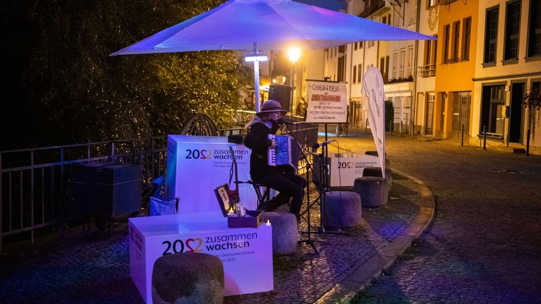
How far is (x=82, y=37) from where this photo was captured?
8.50 metres

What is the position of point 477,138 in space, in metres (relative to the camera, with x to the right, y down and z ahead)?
(9.55, -0.63, 26.91)

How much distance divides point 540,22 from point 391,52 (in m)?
19.3

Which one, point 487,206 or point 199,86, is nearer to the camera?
point 487,206

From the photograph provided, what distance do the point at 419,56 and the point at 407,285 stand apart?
32665 mm

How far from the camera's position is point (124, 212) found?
684cm

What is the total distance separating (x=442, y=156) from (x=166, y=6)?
12.0m

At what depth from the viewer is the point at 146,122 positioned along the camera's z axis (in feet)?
32.9

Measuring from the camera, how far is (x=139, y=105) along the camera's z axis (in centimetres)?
999

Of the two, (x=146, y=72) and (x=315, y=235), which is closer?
(x=315, y=235)

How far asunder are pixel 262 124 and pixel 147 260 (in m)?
2.63

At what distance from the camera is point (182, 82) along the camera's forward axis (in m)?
12.5

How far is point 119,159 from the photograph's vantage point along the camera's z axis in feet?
26.9

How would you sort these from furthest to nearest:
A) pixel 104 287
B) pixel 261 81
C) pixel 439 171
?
pixel 261 81
pixel 439 171
pixel 104 287

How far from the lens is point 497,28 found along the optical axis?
26188 millimetres

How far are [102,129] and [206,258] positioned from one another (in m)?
5.55

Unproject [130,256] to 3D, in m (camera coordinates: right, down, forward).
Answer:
(-1.22, 0.91, 5.08)

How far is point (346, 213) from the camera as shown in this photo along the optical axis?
747cm

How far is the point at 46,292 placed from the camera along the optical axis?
4887mm

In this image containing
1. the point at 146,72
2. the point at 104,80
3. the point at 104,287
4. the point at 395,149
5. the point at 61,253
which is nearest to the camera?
the point at 104,287

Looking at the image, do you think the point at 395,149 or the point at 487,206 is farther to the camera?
the point at 395,149

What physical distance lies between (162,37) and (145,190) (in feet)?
6.89

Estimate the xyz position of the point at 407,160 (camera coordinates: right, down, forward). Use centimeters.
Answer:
(426, 27, 1806)
